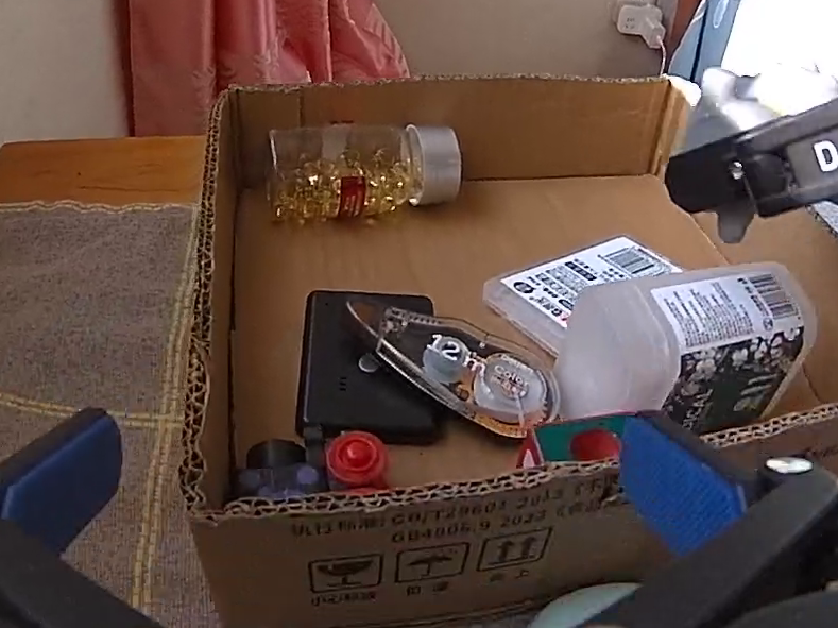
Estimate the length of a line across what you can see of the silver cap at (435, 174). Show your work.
Actual span: about 3.7 cm
Edge pixels: (431, 127), (438, 203)
Span in pixels = sqrt((438 - 431)^2 + (203 - 127)^2) = 76 px
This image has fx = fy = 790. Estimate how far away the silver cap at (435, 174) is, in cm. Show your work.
Distance = focal length * actual span / span in pixels = 790 * 3.7 / 76 = 38.5 cm
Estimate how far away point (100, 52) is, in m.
0.78
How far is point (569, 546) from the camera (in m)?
0.21
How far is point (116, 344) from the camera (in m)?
0.32
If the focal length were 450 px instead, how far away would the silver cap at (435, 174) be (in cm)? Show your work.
Distance = focal length * actual span / span in pixels = 450 * 3.7 / 76 = 21.9 cm
